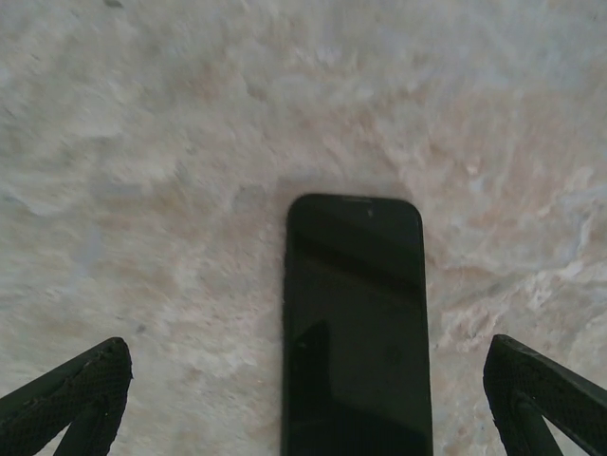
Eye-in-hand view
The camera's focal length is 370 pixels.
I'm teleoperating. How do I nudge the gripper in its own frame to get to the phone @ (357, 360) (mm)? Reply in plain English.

26 mm right, 71 mm down and 66 mm forward in the hand's frame.

